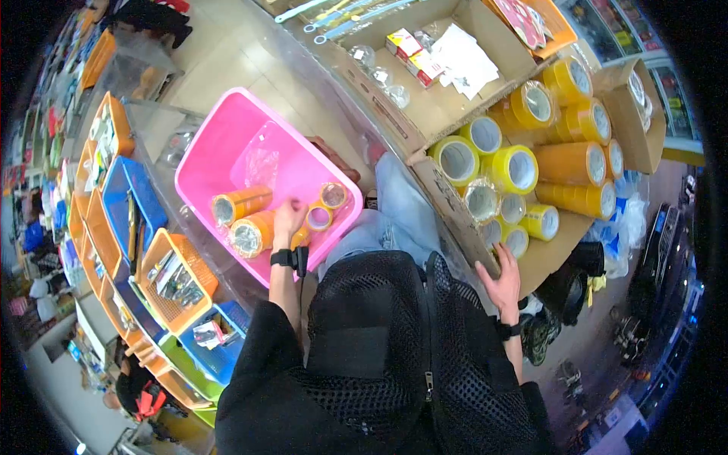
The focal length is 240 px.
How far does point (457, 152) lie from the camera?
46.3cm

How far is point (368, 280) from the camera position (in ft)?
1.252

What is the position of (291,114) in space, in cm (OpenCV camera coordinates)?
(-37.8, -68.2, 126.9)

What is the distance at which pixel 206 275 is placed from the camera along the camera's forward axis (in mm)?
605

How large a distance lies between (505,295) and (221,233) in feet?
2.225

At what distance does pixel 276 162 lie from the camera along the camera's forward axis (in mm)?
822

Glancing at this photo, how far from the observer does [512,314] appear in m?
0.347

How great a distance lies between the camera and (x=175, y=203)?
1095 millimetres

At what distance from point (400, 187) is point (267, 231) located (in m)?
0.371

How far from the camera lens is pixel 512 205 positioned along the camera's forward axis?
0.491 m

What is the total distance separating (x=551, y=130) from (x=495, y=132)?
16.6 centimetres

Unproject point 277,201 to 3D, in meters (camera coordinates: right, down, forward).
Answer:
(-0.291, -0.096, 0.862)

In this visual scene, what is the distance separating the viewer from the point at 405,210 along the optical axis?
22.14 inches

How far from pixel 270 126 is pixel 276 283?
61.2 cm

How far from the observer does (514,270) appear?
383mm

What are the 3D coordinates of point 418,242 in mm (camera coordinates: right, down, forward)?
(143, 34, 503)

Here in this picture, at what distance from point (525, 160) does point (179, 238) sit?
3.066 feet
